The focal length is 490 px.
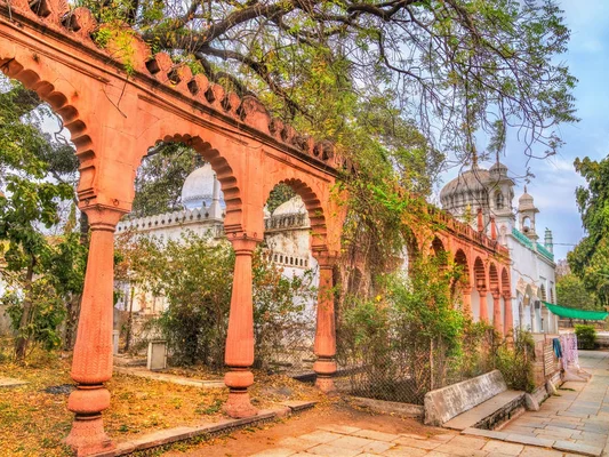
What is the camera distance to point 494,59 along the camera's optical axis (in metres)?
6.06

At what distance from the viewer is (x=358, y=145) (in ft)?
29.5

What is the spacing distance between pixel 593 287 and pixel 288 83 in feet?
79.8

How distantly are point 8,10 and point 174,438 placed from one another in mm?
4216

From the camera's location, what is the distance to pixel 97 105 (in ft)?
16.0

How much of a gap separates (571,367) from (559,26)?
42.9ft

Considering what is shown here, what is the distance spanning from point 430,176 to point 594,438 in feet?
15.3

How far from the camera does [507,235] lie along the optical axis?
879 inches

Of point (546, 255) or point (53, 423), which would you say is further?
point (546, 255)

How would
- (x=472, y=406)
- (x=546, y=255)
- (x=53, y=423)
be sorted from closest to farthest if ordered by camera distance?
1. (x=53, y=423)
2. (x=472, y=406)
3. (x=546, y=255)

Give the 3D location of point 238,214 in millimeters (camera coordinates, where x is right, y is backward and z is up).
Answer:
(-919, -6764, 198)

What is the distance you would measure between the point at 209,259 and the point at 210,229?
12.1 feet

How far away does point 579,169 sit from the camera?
2910 centimetres

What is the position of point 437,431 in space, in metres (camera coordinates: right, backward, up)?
(1.75, -6.49, -2.68)

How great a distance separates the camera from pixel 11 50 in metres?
4.12

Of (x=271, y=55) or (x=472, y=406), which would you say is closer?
(x=271, y=55)

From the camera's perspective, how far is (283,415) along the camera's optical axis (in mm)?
6680

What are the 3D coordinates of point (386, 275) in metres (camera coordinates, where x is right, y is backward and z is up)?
(1.39, -8.31, -0.80)

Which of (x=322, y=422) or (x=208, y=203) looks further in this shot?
(x=208, y=203)

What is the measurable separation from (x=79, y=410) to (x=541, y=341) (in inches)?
417

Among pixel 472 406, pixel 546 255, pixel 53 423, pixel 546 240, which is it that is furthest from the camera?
pixel 546 240

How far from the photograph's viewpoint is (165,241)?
15.0m

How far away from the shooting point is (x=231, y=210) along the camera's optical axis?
6833mm
